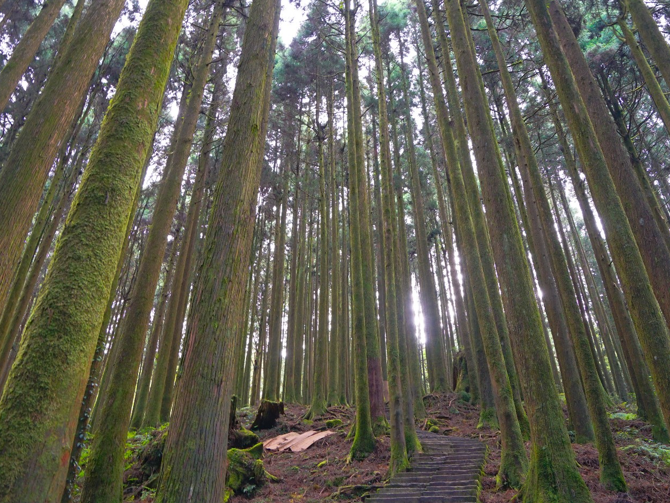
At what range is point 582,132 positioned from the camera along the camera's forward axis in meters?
5.81

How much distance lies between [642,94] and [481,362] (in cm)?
835

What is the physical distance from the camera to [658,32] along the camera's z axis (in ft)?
23.4

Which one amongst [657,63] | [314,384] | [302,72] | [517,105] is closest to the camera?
[657,63]

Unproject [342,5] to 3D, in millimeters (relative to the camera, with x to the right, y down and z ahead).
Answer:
(218, -8235, 14586)

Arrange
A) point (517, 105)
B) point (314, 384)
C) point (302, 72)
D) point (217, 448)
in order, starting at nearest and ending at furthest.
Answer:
point (217, 448) → point (517, 105) → point (314, 384) → point (302, 72)

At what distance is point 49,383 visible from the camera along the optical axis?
91.6 inches

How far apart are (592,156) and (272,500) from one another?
7.76 meters

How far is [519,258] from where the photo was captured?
6899 millimetres

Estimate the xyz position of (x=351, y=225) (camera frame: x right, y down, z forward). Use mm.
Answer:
(364, -653, 10716)

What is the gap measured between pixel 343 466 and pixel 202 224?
10.6 meters

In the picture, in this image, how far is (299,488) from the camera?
8821 millimetres

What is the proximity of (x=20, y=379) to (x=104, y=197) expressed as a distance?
1209 mm

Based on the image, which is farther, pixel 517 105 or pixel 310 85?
pixel 310 85

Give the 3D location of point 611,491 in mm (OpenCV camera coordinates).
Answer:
(4202, 3652, 6975)

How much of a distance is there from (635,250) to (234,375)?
482cm

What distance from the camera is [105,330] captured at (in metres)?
6.22

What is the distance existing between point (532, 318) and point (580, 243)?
68.7ft

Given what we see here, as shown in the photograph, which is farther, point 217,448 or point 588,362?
point 588,362

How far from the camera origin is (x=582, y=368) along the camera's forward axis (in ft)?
27.4

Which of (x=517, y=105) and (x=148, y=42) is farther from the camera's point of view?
(x=517, y=105)

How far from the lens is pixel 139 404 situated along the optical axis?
52.2ft

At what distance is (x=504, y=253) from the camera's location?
6.98m
